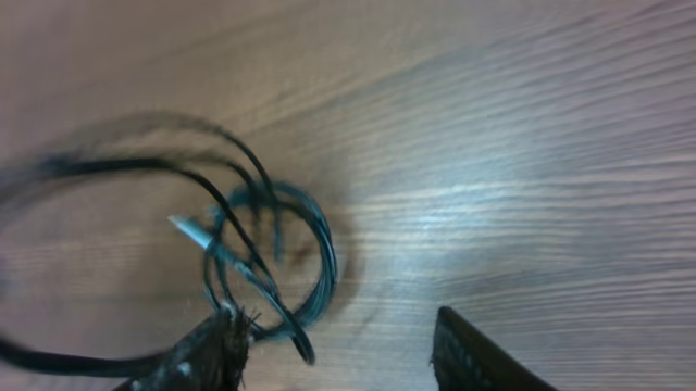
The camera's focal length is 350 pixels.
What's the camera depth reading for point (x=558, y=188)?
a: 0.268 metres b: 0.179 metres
a
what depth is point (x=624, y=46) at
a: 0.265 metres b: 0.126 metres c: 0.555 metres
a
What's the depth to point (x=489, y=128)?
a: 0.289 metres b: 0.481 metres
a
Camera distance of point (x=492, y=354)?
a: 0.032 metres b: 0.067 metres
b
